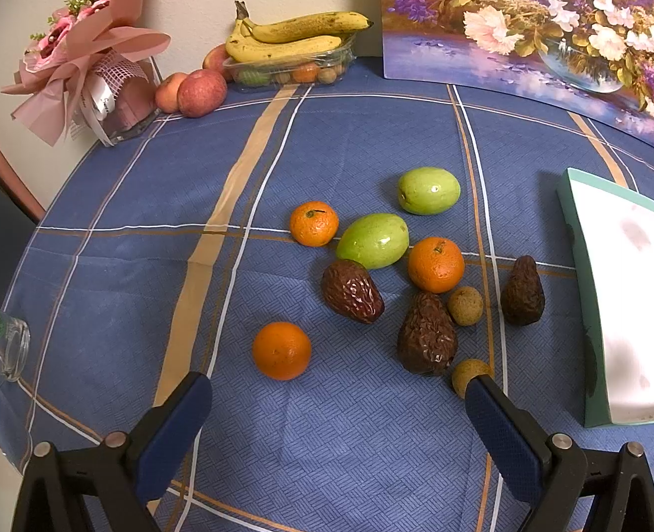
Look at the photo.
In this photo, does the plastic fruit box at 276,73 lie less than 10 inches from the point the shot was taken from? Reply YES or NO.
Answer:
NO
Depth of point 473,136 from the viewer?
Answer:
11.0 inches
Can you estimate how far point 473,136 is from the plastic fruit box at 276,73?
Answer:
11.2 inches
Of point 418,64 and point 250,191, which has the smaller depth?
Answer:
point 250,191
distance from camera to point 405,179?
Answer:
8.6 inches
Relative to the camera, is point 561,204 nearer than point 139,394? Reply YES or NO.
Answer:
NO
Where along the depth axis is point 385,496, counting from the camera?
Answer:
5.4 inches
